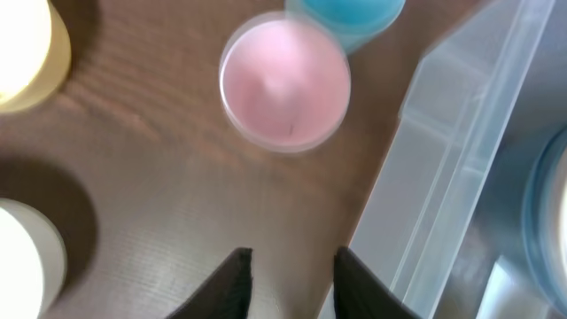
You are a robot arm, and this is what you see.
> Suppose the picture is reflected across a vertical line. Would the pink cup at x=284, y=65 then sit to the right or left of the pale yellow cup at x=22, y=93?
Left
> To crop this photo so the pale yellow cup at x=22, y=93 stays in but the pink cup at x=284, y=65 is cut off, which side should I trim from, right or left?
Right
